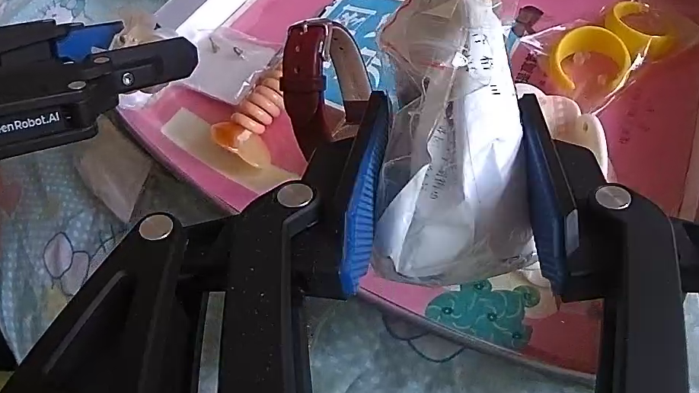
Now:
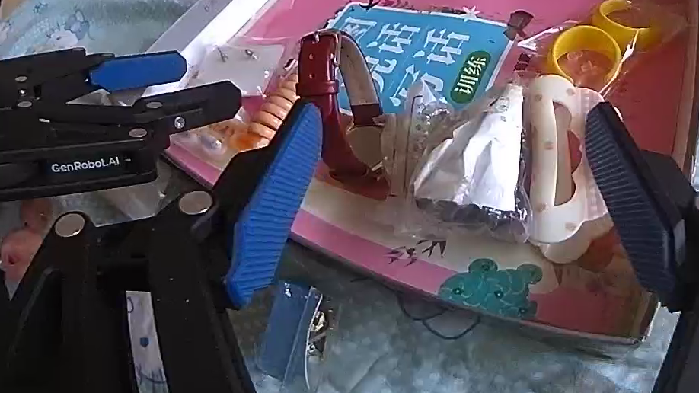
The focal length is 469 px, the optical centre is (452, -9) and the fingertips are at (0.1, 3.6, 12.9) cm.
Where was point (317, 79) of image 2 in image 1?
[302, 74]
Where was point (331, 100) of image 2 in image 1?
[317, 98]
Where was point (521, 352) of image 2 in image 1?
[512, 380]
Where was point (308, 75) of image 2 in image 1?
[293, 69]
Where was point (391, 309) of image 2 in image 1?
[375, 326]
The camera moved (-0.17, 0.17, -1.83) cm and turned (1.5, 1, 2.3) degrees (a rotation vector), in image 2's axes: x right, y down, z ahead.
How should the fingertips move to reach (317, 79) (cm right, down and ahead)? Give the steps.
Same point in image 1: (302, 74)
Lens distortion: small
Without the rotation = (302, 74) rotated by (-1.5, -1, -2.3) degrees = (296, 93)
Shift in x = 296 − 317 = -21 px
Pixels from centre = 296 − 452 = -156 px
Depth = (focal length × move right − pixels from centre × move ahead) ÷ shift = (469 × (-0.17) − (-156) × (-1.83)) ÷ (-21) = (-79.73 − 285.48) ÷ (-21) = -365.21 ÷ (-21) = 17.4 cm
Right of the camera ≈ -5.3 cm
Down from the camera ≈ 3.4 cm
From the fingertips = (right, down, depth) − fingertips = (-5.3, 3.4, 17.4) − (0.1, 3.6, 12.9) = (-5.4, -0.2, 4.5) cm
If I closed now, would that point be between the fingertips? no
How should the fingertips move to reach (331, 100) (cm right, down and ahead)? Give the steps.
Same point in image 1: (317, 98)
Lens distortion: small
Without the rotation = (317, 98) rotated by (-1.5, -1, -2.3) degrees = (312, 117)
Shift in x = 312 − 331 = -19 px
Pixels from centre = 312 − 452 = -140 px
Depth = (focal length × move right − pixels from centre × move ahead) ÷ shift = (469 × (-0.17) − (-140) × (-1.83)) ÷ (-19) = (-79.73 − 256.2) ÷ (-19) = -335.93 ÷ (-19) = 17.7 cm
Right of the camera ≈ -4.8 cm
Down from the camera ≈ 4.3 cm
From the fingertips = (right, down, depth) − fingertips = (-4.8, 4.3, 17.7) − (0.1, 3.6, 12.9) = (-4.9, 0.7, 4.8) cm
If I closed now, would that point be between the fingertips? no
